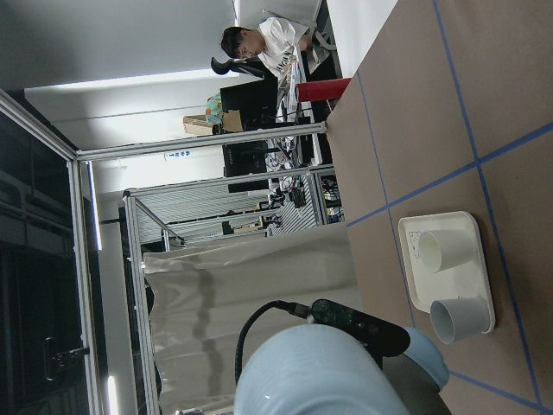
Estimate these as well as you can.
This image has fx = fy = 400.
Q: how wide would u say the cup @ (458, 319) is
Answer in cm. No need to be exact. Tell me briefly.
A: It's about 7 cm across.
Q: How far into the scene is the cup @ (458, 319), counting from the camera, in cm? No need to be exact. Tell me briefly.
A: It's roughly 68 cm from the lens.
